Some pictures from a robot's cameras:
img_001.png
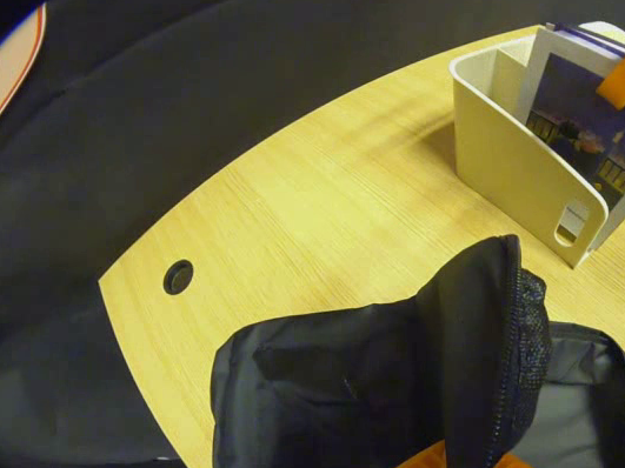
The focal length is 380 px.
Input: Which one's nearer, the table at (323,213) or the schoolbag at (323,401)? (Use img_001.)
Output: The schoolbag
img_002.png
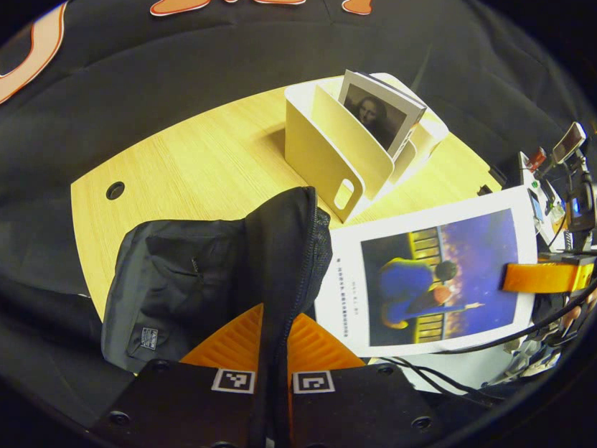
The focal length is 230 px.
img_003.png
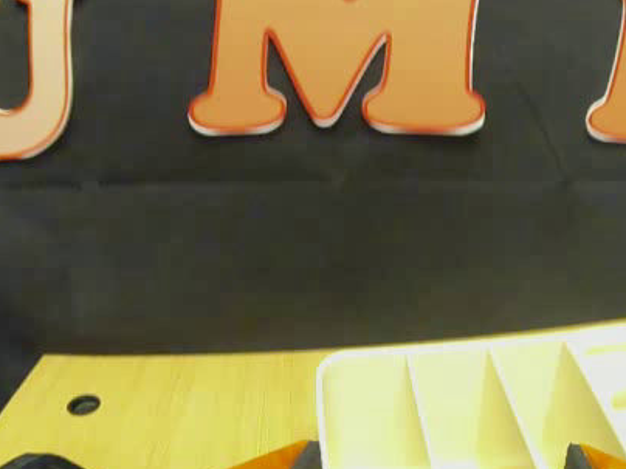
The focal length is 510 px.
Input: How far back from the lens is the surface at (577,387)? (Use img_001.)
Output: Approx. 10.6 inches
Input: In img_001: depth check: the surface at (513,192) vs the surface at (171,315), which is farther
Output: The surface at (171,315)
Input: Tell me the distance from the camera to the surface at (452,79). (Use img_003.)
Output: Approx. 22.3 inches
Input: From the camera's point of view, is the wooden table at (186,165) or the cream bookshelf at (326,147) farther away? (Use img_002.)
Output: The wooden table
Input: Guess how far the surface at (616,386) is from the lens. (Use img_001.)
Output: Approx. 9.6 inches
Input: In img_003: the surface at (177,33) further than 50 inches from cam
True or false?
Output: False
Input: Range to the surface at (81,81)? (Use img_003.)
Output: Approx. 23.3 inches
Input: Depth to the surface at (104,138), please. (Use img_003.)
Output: Approx. 24.9 inches
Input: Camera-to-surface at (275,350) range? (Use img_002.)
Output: Approx. 3.6 inches
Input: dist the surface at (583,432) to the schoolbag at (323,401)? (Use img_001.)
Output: Approx. 10.4 inches
